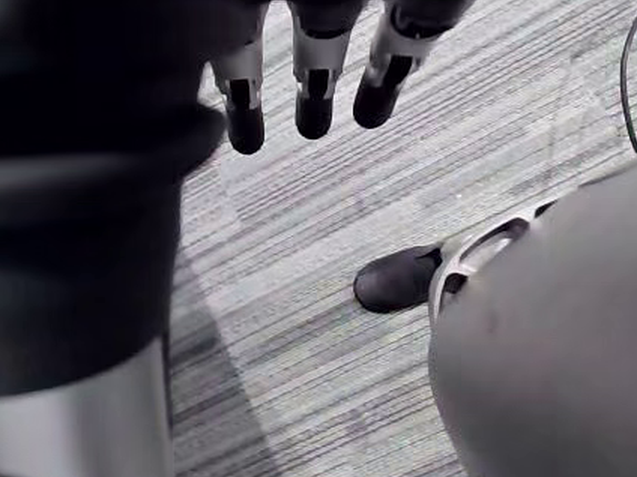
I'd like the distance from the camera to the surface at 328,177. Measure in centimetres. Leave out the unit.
62.3
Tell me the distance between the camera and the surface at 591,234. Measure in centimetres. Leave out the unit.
16.6
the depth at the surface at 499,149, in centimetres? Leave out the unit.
60.1
